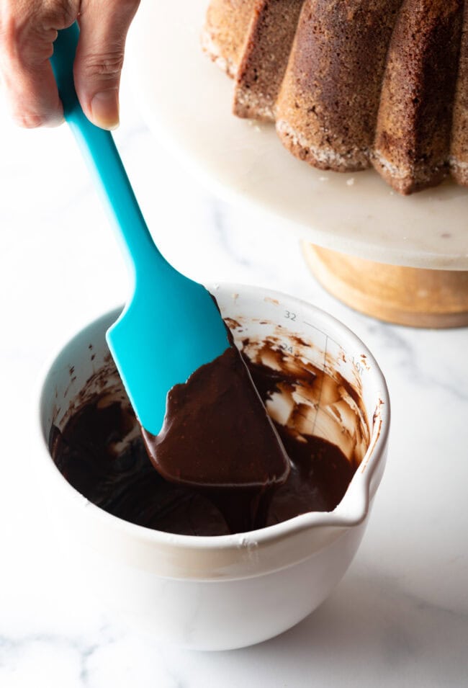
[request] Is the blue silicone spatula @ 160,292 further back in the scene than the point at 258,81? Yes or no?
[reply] no
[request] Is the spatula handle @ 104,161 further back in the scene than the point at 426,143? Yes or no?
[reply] no
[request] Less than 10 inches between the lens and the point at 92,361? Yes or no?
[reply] no
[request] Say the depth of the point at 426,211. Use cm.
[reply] It's 69.0 centimeters away.
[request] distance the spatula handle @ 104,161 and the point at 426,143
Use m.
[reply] roughly 0.188 meters
